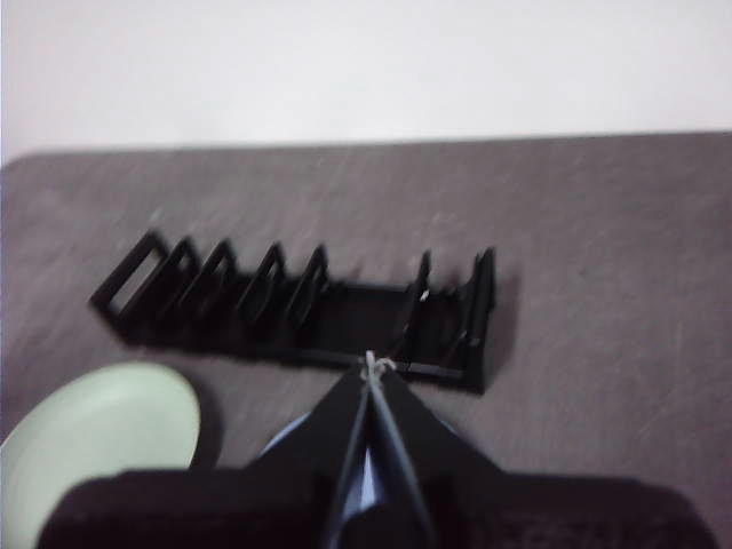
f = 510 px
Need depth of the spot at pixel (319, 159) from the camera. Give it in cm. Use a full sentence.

The z-distance from the camera to the spot at pixel (319, 159) is 81.9 centimeters.

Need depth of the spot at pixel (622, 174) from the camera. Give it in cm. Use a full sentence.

The z-distance from the camera to the spot at pixel (622, 174) is 66.3 centimeters.

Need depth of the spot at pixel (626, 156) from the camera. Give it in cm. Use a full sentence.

The z-distance from the camera to the spot at pixel (626, 156) is 69.0 centimeters.

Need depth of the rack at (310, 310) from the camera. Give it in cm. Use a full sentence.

The z-distance from the camera to the rack at (310, 310) is 55.4 centimeters.

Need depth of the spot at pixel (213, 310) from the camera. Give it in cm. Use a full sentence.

The z-distance from the camera to the spot at pixel (213, 310) is 58.3 centimeters.

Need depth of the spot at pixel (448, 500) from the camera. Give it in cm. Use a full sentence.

The z-distance from the camera to the spot at pixel (448, 500) is 6.1 centimeters.

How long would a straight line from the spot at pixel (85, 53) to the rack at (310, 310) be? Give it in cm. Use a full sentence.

Taking depth into account, the spot at pixel (85, 53) and the rack at (310, 310) are 62.5 centimeters apart.

